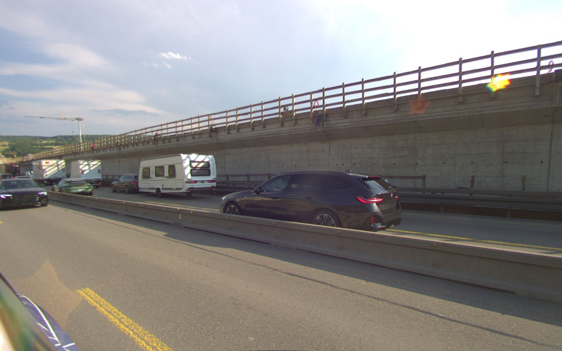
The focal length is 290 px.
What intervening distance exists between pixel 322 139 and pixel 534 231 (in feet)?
38.5

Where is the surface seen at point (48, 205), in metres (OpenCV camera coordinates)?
(-12.38, 1.64, 15.82)

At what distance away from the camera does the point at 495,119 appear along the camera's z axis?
1206 cm

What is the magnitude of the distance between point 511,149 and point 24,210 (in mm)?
22016

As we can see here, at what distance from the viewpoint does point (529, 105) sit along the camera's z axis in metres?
11.0

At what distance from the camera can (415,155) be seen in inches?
577

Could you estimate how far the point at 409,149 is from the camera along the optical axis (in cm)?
1485

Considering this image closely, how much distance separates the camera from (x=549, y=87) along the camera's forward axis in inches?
418

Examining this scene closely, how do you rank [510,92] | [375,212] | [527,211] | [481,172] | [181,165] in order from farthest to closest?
[181,165] → [481,172] → [510,92] → [527,211] → [375,212]

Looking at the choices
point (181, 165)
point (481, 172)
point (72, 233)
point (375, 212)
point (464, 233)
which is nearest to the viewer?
point (375, 212)

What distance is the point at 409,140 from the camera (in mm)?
14813

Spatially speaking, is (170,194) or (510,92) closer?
(510,92)

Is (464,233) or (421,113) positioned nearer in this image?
(464,233)

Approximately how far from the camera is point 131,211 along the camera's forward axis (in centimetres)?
1061

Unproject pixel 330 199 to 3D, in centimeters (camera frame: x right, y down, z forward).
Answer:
(110, 51, 599)

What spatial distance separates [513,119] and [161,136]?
27.3 metres

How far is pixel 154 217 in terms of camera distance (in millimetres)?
9411

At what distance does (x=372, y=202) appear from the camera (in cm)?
553

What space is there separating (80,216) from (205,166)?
719 centimetres

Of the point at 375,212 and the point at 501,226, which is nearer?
the point at 375,212

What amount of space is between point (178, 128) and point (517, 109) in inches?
961

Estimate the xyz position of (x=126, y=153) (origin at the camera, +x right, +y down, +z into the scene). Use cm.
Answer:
(-1817, -248, 3546)

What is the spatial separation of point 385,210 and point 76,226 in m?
8.86
